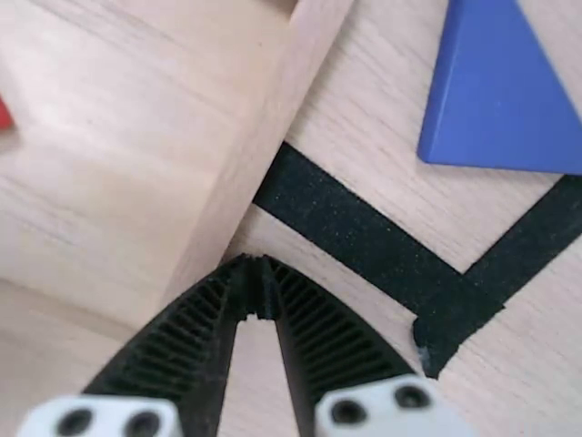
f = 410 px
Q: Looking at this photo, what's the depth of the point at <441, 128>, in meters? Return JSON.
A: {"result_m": 0.099}
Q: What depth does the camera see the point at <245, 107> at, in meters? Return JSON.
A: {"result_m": 0.103}
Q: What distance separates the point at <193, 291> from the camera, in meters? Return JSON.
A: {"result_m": 0.103}
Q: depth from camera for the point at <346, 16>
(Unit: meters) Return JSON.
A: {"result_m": 0.096}
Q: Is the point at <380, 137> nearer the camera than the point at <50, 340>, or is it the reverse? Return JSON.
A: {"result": "point at <380, 137>"}
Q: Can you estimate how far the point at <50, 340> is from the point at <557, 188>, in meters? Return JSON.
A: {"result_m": 0.157}
